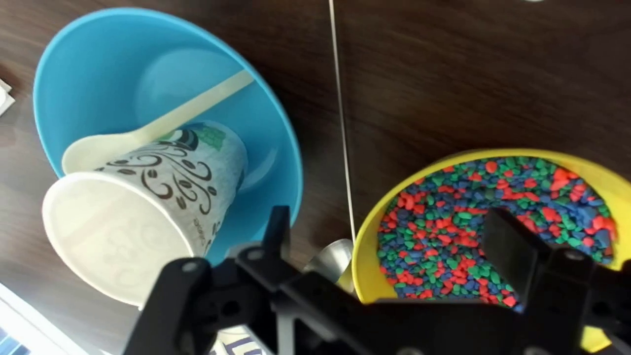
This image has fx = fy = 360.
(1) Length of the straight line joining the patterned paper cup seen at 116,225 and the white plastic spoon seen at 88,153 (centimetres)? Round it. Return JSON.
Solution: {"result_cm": 8}
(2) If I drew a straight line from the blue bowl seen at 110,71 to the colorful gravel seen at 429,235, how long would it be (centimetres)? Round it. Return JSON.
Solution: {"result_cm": 24}
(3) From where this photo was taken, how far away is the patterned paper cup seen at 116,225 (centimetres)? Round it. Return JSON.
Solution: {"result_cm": 20}
